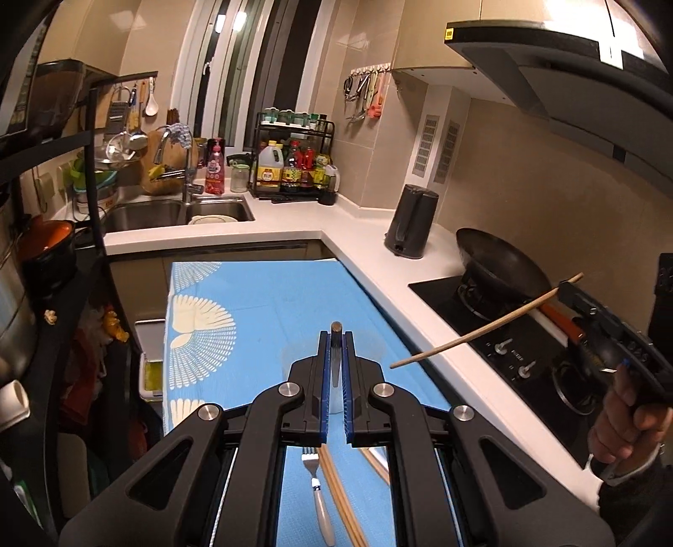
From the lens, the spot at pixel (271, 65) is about 1.027 m away.
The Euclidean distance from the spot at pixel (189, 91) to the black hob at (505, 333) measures 1.710 m.
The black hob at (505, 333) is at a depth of 0.611 m.
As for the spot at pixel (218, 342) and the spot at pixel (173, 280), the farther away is the spot at pixel (173, 280).
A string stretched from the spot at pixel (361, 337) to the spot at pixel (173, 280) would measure 0.508 m.
